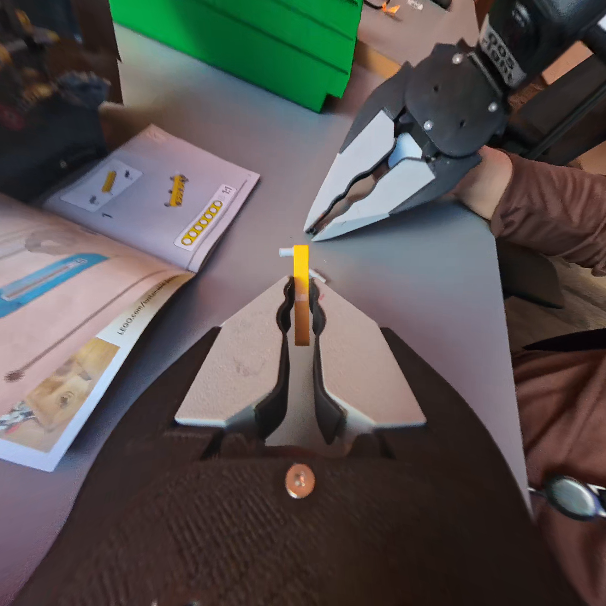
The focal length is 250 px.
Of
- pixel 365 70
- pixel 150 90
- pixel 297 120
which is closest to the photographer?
pixel 150 90

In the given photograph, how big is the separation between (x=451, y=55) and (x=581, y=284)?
2.417 m

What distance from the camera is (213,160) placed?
225 mm

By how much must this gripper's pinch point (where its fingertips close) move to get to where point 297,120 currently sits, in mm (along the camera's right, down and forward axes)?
(-7, -201, 148)

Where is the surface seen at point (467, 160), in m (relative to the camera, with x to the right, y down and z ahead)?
(0.120, -0.104, 0.185)

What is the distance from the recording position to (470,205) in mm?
317

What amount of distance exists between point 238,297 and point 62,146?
0.147 metres

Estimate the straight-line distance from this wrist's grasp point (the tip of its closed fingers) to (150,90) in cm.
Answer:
25.9

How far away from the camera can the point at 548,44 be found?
11.2cm

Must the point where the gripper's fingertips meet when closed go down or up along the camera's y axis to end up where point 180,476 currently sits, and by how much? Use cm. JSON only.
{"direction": "down", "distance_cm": 4.9}

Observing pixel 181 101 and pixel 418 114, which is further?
pixel 181 101

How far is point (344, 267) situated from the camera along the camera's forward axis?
0.718 ft

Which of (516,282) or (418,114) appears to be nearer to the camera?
(418,114)

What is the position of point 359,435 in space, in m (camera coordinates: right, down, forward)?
(0.013, 0.031, 0.060)

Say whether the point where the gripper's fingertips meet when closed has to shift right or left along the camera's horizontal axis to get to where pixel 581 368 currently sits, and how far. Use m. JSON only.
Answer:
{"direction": "right", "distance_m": 0.297}

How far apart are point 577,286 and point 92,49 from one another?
254.8 centimetres

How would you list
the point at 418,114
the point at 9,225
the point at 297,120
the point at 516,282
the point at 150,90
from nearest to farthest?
the point at 9,225, the point at 418,114, the point at 150,90, the point at 297,120, the point at 516,282

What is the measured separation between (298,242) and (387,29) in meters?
0.568

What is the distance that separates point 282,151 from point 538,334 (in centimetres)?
176.7

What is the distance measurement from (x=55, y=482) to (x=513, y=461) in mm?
272

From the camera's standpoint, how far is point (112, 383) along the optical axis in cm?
13.3

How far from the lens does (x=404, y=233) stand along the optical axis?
26.4 centimetres

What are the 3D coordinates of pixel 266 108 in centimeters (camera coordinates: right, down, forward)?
(-4.2, -22.4, 29.2)

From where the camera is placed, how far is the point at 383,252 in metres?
0.241

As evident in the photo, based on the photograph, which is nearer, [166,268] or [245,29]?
[166,268]

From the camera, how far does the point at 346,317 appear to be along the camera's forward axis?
10.0 cm

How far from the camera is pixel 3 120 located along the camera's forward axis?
12.9 cm
